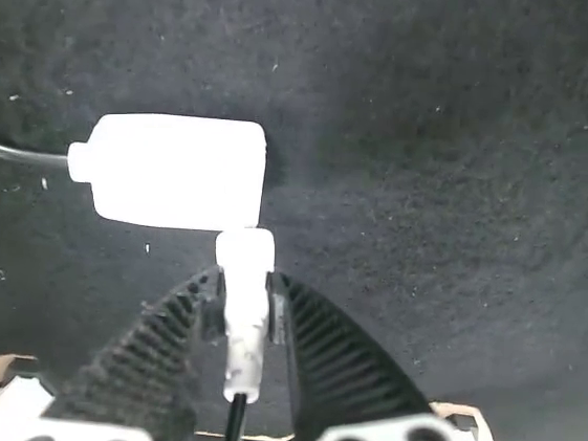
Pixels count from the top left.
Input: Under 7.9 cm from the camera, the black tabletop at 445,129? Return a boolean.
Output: False
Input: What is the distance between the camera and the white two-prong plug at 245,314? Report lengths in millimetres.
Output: 127 mm
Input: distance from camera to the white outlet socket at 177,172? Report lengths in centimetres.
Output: 13.2 cm
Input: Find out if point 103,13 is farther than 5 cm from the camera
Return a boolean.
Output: True
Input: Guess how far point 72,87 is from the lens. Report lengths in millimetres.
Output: 132 mm
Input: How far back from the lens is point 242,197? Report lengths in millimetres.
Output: 135 mm
